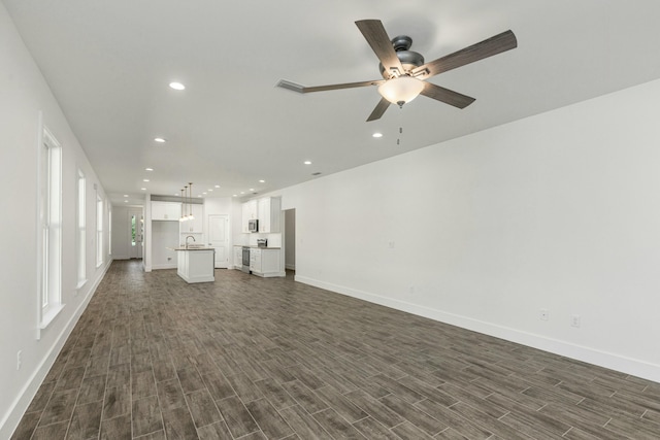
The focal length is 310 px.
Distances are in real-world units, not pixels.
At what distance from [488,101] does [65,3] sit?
11.8ft

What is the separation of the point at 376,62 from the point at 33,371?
3.81 meters

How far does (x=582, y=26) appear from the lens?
7.06ft

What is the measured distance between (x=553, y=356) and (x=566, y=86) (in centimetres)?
282

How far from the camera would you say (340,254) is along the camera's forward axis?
23.3 ft

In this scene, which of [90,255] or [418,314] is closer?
[418,314]

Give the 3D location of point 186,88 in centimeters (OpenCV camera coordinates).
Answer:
(-139, -127, 304)

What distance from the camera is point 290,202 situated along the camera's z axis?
30.5 ft

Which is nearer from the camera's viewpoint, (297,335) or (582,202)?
(582,202)

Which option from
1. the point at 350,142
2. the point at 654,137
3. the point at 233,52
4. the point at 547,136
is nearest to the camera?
the point at 233,52

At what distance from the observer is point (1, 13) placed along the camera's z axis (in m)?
1.90

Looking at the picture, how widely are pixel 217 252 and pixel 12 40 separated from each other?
10.3 meters

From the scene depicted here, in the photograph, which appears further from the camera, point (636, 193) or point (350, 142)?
point (350, 142)

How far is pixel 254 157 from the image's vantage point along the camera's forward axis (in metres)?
5.68

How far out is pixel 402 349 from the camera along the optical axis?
11.9 ft

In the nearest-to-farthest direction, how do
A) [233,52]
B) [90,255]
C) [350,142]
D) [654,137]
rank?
1. [233,52]
2. [654,137]
3. [350,142]
4. [90,255]

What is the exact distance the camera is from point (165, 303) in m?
6.02

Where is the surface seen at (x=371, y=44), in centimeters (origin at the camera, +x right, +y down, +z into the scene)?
(24, -99, 178)

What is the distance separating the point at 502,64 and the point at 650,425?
2903 millimetres

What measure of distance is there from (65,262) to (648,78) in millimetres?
6520

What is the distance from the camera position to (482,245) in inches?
169

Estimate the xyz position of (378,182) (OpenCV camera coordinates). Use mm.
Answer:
(946, -717, 6078)

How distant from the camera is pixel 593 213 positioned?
3316 mm
